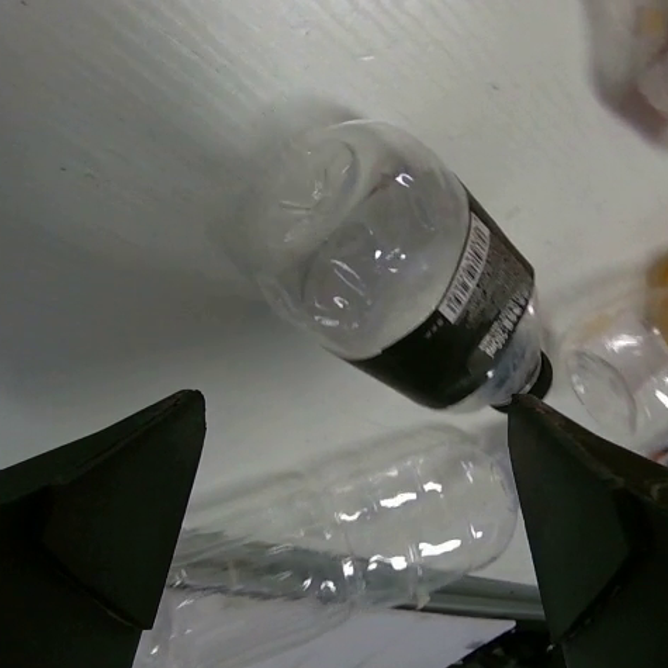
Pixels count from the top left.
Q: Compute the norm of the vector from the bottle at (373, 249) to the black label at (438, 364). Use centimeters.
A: 3.9 cm.
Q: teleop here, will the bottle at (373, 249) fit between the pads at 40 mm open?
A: No.
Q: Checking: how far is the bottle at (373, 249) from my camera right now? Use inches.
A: 5.6 in.
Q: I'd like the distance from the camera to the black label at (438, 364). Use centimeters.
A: 15.8 cm.
